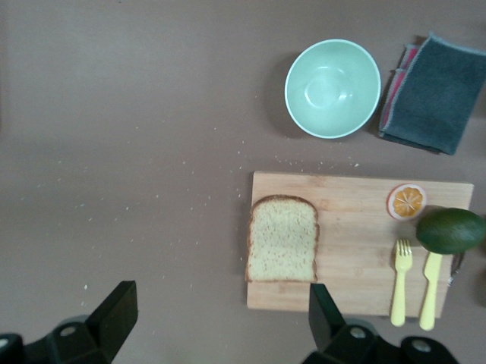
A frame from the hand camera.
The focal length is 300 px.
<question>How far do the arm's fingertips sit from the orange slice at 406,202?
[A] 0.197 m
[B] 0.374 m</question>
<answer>B</answer>
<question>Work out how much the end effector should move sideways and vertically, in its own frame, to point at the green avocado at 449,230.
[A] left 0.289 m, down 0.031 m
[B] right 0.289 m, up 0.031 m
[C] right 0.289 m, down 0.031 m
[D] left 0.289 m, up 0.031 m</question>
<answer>C</answer>
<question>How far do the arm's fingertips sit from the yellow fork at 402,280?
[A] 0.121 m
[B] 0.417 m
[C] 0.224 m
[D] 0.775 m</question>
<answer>B</answer>
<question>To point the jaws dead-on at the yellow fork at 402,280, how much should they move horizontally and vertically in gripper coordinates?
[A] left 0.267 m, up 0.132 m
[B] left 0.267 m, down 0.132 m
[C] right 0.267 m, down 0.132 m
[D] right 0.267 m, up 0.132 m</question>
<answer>C</answer>
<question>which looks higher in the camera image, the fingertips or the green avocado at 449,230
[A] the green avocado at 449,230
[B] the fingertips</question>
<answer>A</answer>
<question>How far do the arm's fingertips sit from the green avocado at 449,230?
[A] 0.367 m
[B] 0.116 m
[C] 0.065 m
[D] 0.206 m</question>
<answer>A</answer>
